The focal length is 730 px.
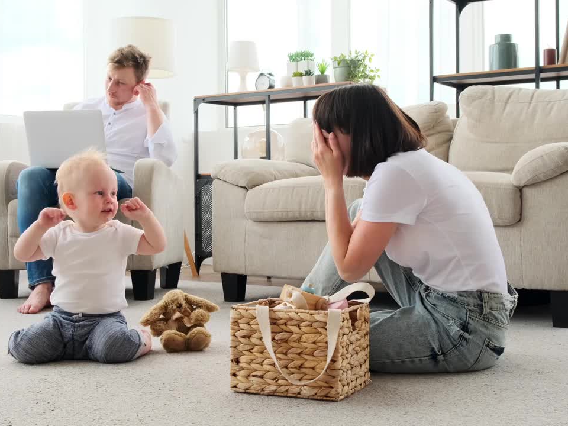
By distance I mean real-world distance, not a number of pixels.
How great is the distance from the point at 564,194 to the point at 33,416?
5.18 feet

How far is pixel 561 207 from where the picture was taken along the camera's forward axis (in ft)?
6.95

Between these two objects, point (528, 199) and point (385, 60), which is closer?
point (528, 199)

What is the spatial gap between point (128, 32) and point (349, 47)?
134 centimetres

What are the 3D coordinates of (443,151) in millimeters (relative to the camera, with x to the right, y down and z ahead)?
(636, -247, 2913)

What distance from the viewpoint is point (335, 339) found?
1.27 m

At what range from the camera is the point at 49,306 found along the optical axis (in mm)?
2556

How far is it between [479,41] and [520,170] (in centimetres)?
201

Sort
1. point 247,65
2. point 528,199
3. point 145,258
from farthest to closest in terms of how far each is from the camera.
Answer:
point 247,65 → point 145,258 → point 528,199

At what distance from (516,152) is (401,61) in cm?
154

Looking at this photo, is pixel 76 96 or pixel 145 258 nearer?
pixel 145 258

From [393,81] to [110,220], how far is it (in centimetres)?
262

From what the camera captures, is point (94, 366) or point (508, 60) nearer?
point (94, 366)

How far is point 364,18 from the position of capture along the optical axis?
4.28m

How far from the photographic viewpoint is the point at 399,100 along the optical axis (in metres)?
4.08

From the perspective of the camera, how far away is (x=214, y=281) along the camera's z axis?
11.1 ft

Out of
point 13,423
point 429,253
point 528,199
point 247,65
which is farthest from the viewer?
point 247,65

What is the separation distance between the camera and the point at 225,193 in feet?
8.92

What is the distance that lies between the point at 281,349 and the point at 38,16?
3284 millimetres

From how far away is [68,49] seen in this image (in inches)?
165

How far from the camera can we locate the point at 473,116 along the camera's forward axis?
2.79 m

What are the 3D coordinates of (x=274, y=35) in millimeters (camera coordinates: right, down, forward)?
(-63, -1144, 4672)

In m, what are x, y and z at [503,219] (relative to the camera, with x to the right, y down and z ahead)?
(0.65, 0.02, 2.18)
